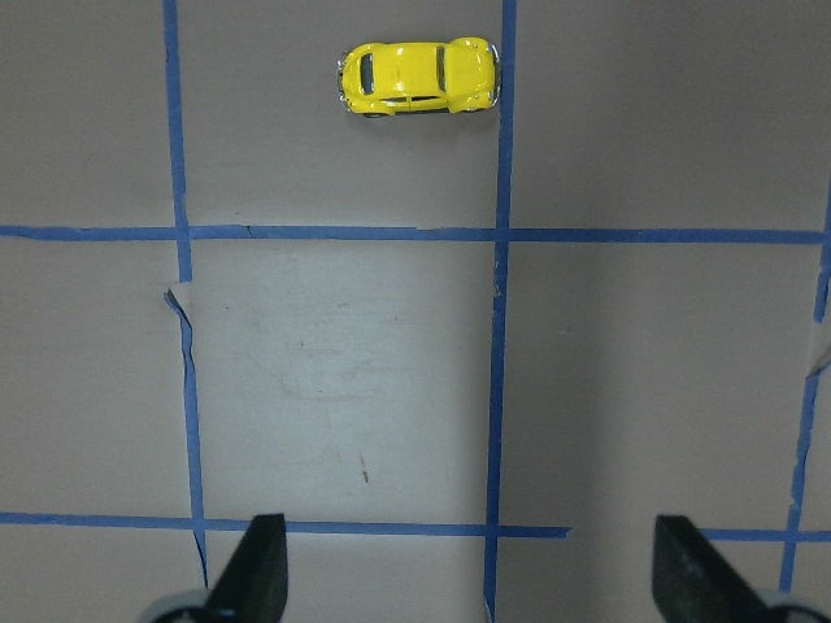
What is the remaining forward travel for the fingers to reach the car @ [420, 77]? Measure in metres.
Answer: Still 0.265 m.
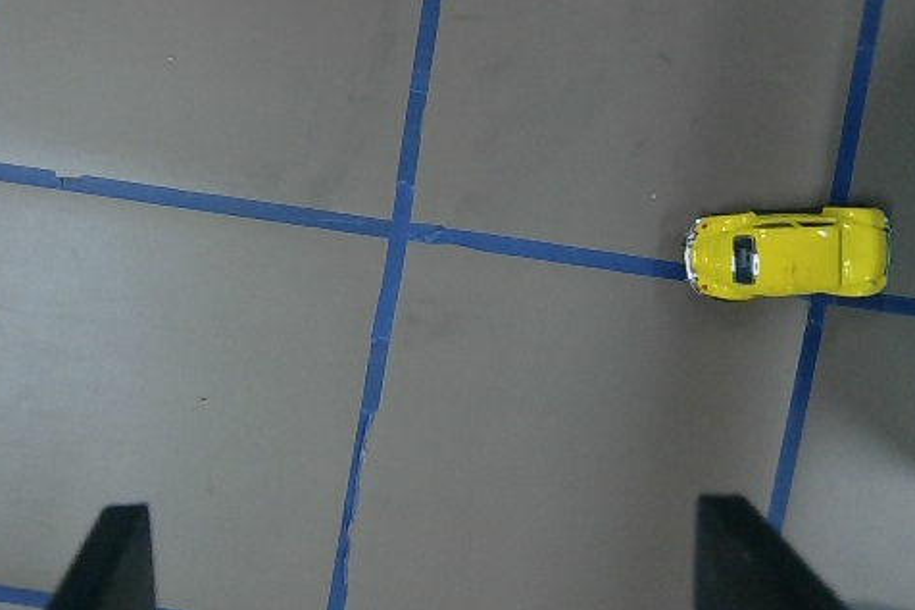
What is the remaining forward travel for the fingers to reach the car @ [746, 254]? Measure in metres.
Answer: Still 0.309 m.
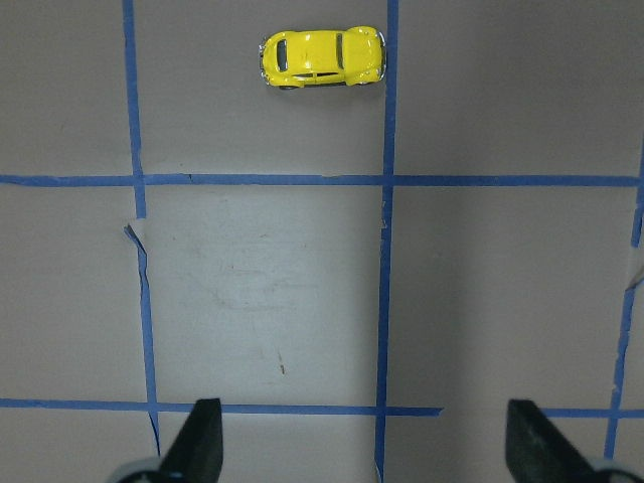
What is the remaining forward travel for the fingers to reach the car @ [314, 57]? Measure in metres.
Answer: Still 0.263 m.
